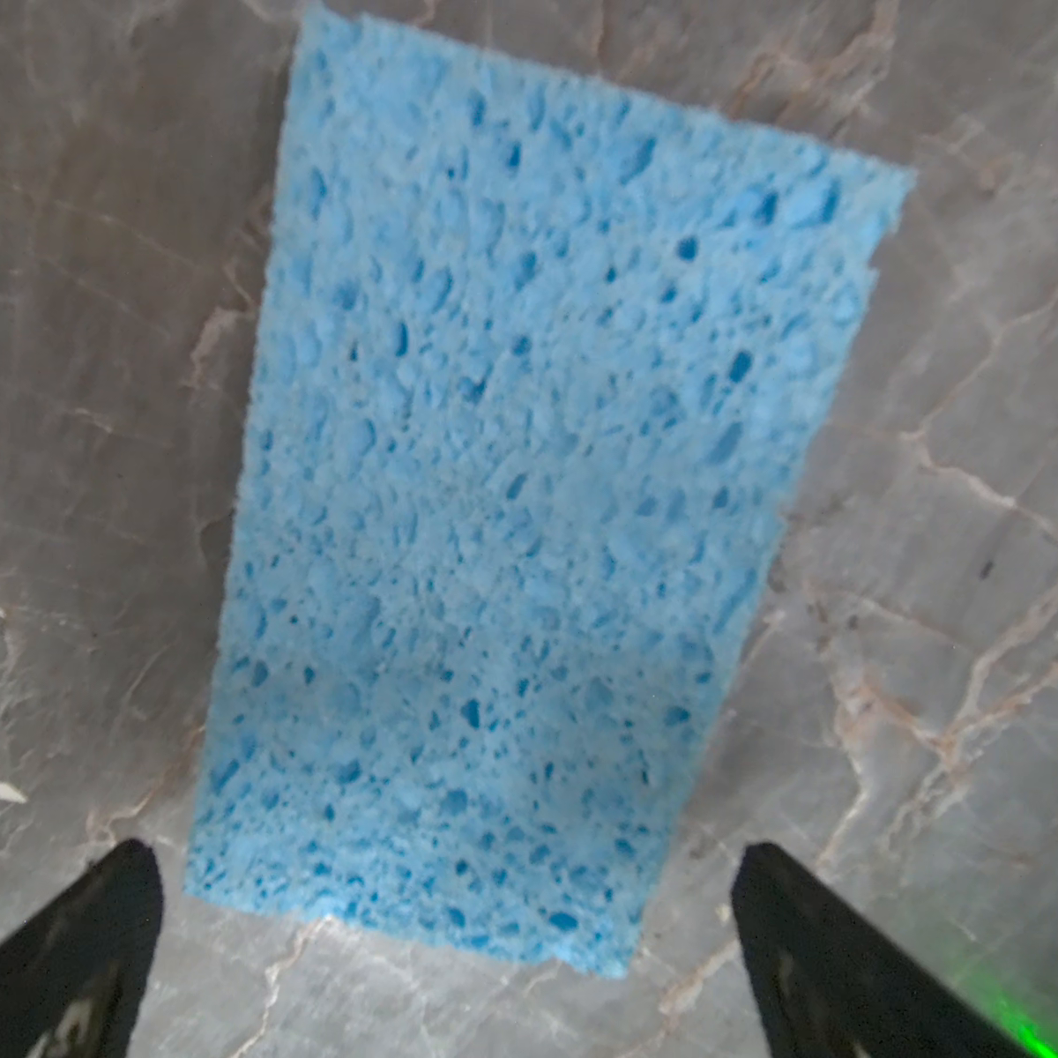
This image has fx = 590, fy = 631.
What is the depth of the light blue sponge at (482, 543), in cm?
8.1
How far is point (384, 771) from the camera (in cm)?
9.3
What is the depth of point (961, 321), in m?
0.09
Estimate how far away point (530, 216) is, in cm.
7.6
